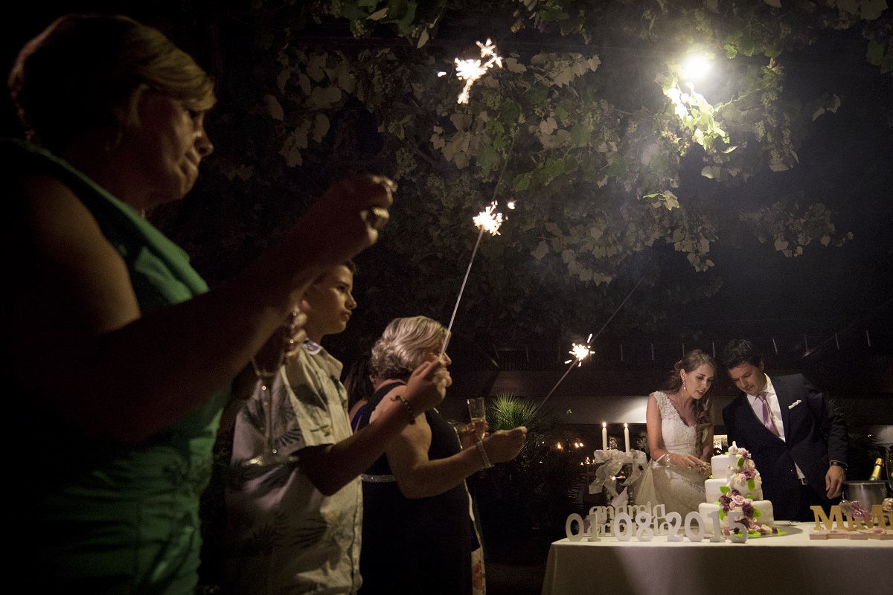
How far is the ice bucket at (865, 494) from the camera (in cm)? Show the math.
Opposite edges: (843, 495), (886, 495)
True size ≈ 24.0 cm
Size in the image = 886 - 843 = 43 px
Focal length ≈ 620 px
Depth = focal length · true size / size in the image = 620 · 24.0 / 43 = 346.0 cm
